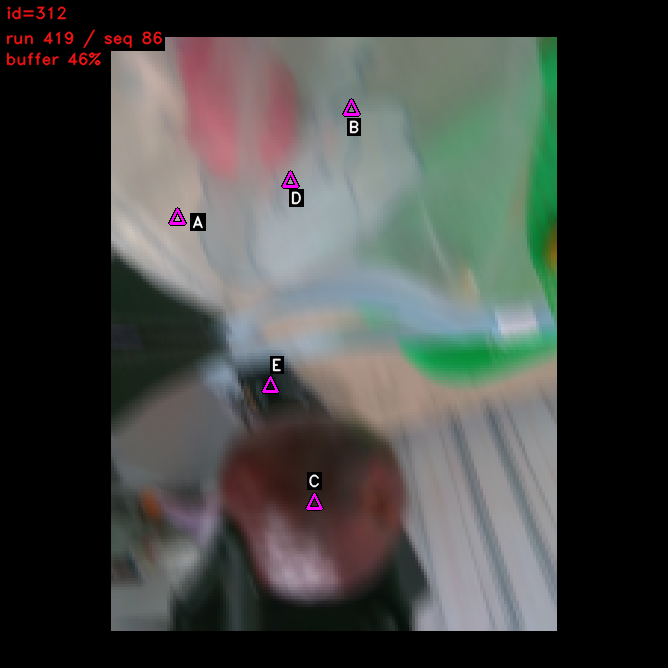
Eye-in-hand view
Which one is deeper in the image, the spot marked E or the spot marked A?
Probably the spot marked E.
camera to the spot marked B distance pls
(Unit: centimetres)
Its depth is about 27.9cm.
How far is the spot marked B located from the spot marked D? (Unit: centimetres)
About 7.6cm, straight-line.
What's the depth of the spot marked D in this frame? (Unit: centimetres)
Its depth is about 31.7cm.
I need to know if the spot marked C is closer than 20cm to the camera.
yes
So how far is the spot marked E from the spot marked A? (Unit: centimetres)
Straight line: 27.8cm.
